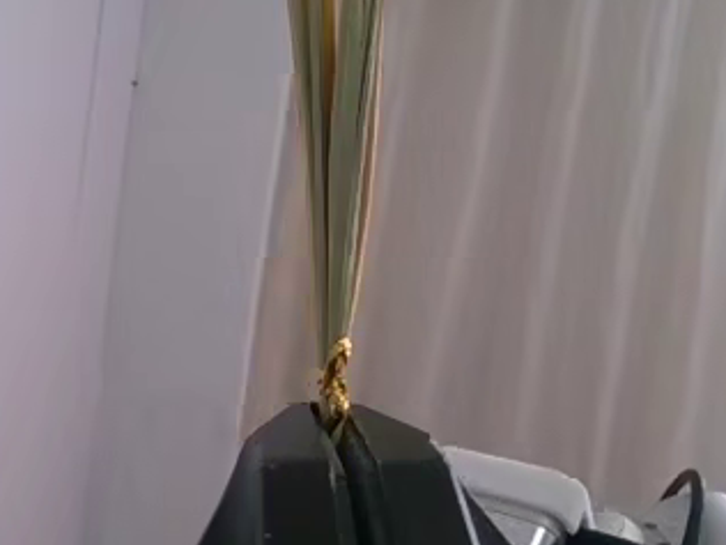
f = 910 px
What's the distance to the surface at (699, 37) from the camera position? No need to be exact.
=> 1.4 metres.
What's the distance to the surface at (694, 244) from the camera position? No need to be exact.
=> 1.4 metres.
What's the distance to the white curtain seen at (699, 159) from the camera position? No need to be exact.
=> 1.4 metres.
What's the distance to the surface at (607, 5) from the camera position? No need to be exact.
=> 1.5 metres.
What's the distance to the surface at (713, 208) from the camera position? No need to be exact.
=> 1.4 metres.
